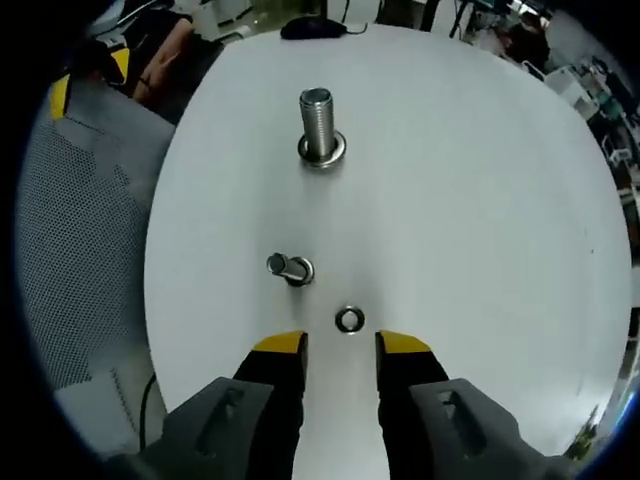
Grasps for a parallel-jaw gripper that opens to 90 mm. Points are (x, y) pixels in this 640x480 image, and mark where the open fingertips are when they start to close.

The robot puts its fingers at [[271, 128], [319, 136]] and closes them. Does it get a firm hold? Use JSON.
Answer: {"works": false, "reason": "finger_hits_object"}

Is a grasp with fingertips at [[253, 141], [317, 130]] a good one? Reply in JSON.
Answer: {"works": false, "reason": "finger_hits_object"}

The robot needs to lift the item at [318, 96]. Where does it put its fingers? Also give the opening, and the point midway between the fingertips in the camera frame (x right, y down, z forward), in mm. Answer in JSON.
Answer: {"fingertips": [[288, 135], [351, 127]], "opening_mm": 42, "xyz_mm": [-9, -73, 127]}

